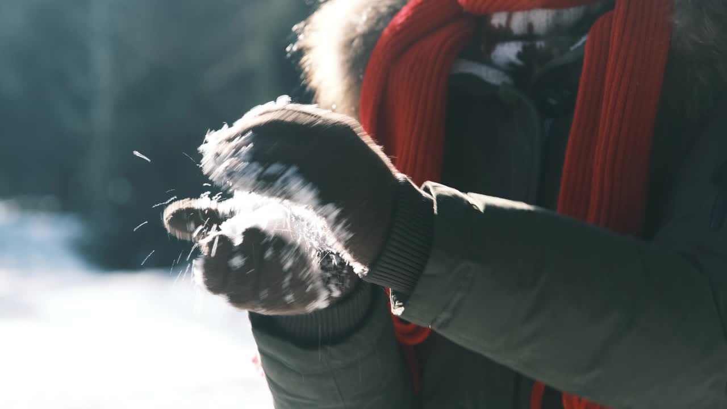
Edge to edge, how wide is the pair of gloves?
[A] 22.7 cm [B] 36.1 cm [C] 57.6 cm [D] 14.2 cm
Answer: D
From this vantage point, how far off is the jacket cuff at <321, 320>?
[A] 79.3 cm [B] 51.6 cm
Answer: A
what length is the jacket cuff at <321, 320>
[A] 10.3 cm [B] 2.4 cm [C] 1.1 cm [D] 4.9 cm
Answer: A
